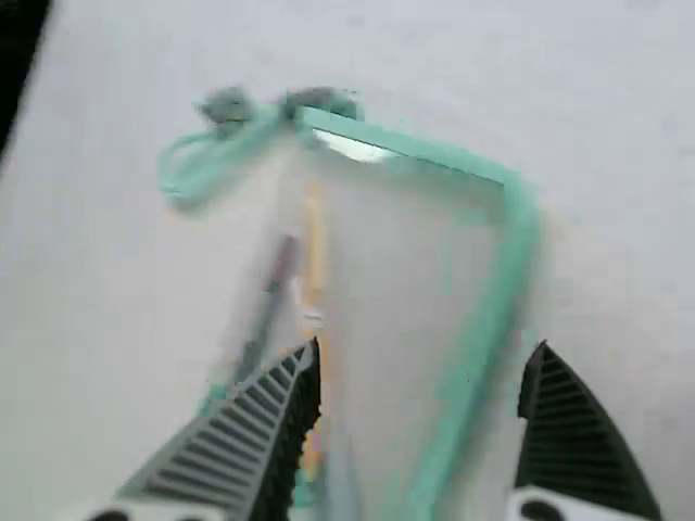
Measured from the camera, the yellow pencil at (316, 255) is 0.263 m away.
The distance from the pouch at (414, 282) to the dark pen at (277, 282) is 0.078 m.
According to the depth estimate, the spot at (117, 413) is 0.305 m from the camera.
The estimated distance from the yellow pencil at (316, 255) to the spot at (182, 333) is 0.099 m.
